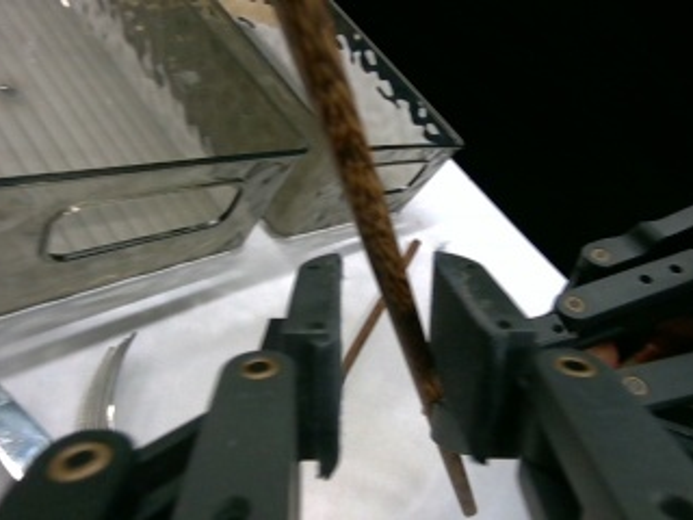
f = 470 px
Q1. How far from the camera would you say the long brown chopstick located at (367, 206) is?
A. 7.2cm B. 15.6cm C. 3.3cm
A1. A

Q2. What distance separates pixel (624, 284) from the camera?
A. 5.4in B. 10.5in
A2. A

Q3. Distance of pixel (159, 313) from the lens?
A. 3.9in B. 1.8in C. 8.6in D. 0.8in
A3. C

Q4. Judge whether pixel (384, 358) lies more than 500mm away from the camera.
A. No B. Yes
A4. A

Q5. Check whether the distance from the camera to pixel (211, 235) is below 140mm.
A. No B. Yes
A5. A

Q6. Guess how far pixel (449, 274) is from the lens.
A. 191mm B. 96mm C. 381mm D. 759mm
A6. B

